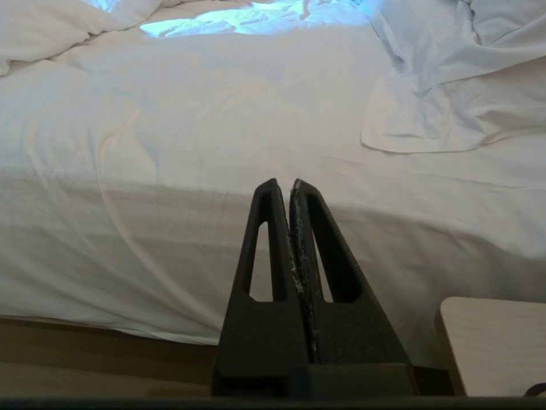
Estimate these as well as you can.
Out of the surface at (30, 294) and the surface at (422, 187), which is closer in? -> surface at (422, 187)
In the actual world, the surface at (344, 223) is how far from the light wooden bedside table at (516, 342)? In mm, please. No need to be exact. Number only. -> 170
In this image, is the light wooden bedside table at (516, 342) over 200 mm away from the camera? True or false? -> True
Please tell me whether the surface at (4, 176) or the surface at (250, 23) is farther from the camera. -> surface at (250, 23)
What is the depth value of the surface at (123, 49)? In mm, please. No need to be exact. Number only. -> 707
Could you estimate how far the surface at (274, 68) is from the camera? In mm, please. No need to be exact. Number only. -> 603
